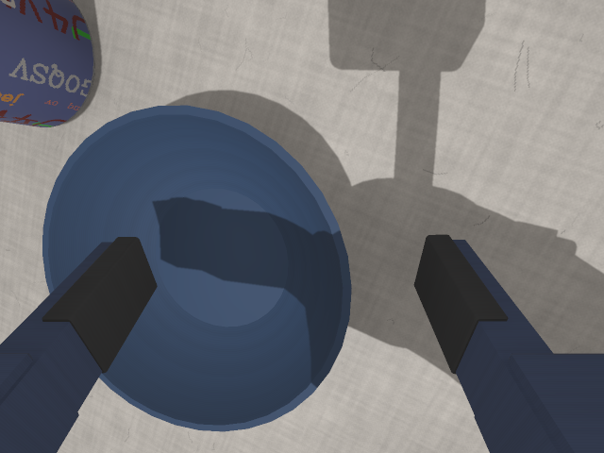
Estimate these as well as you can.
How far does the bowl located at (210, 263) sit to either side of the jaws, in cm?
3.7 centimetres to the left
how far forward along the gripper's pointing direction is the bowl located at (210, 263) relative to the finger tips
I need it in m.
roughly 0.020 metres
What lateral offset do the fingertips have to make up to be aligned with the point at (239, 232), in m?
0.022 metres to the left
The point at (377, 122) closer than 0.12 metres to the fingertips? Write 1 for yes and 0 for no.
1
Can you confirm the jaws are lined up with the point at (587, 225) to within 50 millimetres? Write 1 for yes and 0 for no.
0
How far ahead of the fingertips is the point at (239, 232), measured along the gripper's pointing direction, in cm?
roughly 2.4 centimetres
